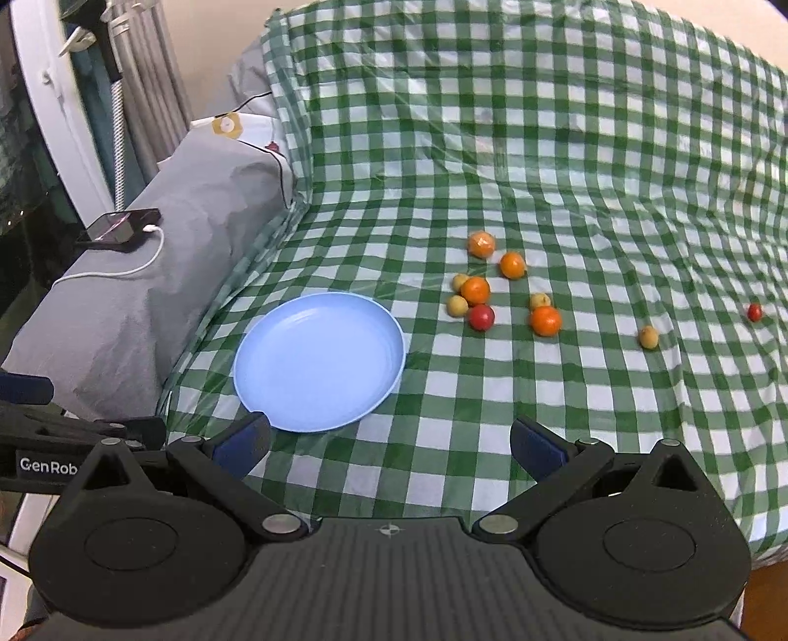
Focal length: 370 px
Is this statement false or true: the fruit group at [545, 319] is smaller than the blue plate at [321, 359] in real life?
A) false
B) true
B) true
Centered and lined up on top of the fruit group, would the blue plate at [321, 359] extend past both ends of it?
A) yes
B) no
A) yes
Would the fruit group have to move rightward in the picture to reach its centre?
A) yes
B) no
B) no
